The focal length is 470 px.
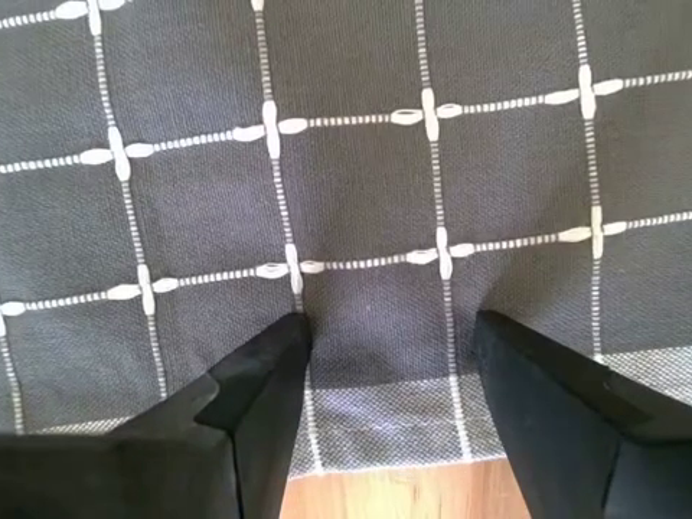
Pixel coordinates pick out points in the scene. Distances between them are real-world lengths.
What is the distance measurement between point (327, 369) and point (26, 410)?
7.0 cm

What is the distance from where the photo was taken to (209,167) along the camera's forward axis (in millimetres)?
101

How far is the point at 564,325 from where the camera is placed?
0.348ft

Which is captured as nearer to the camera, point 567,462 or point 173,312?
point 567,462

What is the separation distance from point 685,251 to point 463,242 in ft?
0.163

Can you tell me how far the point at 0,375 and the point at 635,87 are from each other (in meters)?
0.156

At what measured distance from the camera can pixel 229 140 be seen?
101 millimetres

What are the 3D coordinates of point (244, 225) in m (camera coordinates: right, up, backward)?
(-0.022, 0.007, -0.103)

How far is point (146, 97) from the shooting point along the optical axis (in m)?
0.100

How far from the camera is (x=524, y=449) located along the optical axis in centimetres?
8.4

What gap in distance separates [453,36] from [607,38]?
0.110 ft

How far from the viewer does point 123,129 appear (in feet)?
0.328

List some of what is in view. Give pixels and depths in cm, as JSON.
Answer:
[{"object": "hem", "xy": [378, 407], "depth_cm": 10.9}]

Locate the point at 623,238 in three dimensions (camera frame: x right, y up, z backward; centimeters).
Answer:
(6.2, 0.5, -10.3)

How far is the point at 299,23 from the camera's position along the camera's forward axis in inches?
3.91

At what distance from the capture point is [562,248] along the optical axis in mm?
104
